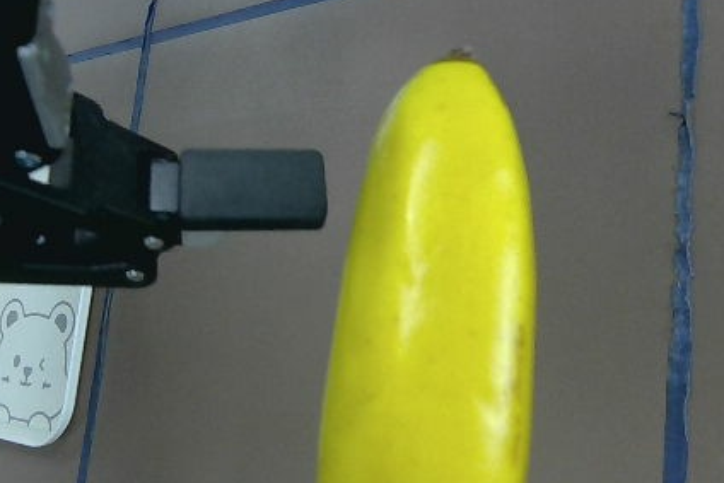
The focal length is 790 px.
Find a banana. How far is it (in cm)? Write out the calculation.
Pixel: (427, 388)
Edges: (331, 353), (532, 368)
Size in pixels = sqrt((532 - 331)^2 + (368 - 353)^2) = 202 px
Physical size: about 3.3 cm
Distance from the camera = focal length * physical size / size in pixels = 790 * 3.3 / 202 = 12.9 cm
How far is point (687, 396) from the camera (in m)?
0.35
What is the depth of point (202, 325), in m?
0.53
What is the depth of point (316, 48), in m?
0.51
